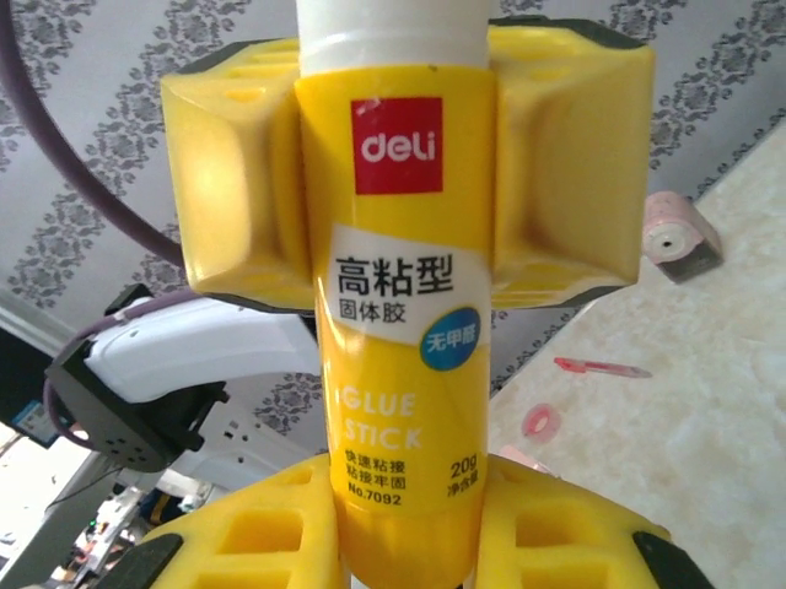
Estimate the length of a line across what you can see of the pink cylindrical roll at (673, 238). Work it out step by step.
Real span ≈ 7.0 cm
Opposite edges: (649, 259), (701, 215)
Span in the image = √((701 − 649)² + (259 − 215)²) = 68 px
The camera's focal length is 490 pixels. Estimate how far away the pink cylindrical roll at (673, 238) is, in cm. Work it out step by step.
Distance = focal length × real span / span in the image = 490 × 7.0 / 68 = 50.4 cm
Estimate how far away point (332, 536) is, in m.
0.067
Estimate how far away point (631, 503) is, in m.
0.430
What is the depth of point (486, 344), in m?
0.068
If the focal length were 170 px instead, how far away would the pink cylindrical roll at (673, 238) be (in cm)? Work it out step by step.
Distance = focal length × real span / span in the image = 170 × 7.0 / 68 = 17.5 cm
